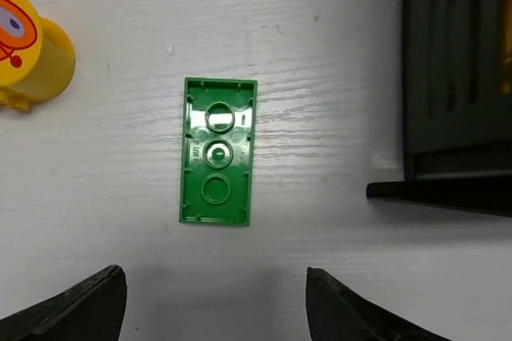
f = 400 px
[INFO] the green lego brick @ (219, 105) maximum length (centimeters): 6.4
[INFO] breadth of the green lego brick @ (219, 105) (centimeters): 3.2
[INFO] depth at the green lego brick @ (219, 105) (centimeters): 17.9
